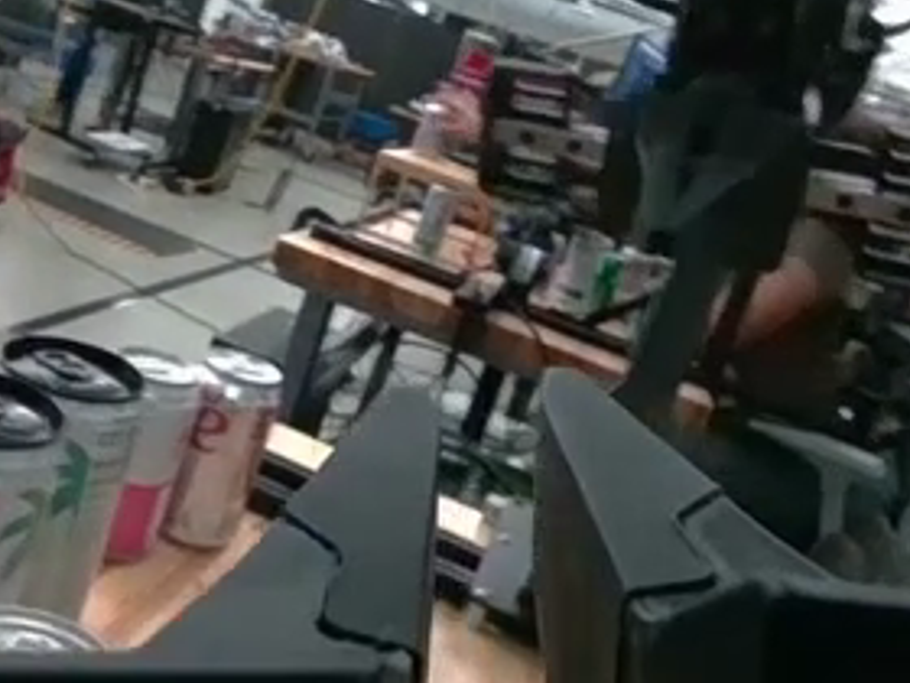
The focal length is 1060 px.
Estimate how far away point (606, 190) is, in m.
0.413
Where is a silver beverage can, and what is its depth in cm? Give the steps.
Pixel: (232, 424)
Opposite edges: (200, 549), (248, 356)
Size in pixels = √((248 - 200)² + (549 - 356)²) = 199 px
True size ≈ 13.3 cm
Distance from the camera = focal length · true size / size in pixels = 1060 · 13.3 / 199 = 70.8 cm
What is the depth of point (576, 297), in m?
1.999
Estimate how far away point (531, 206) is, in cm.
45.7
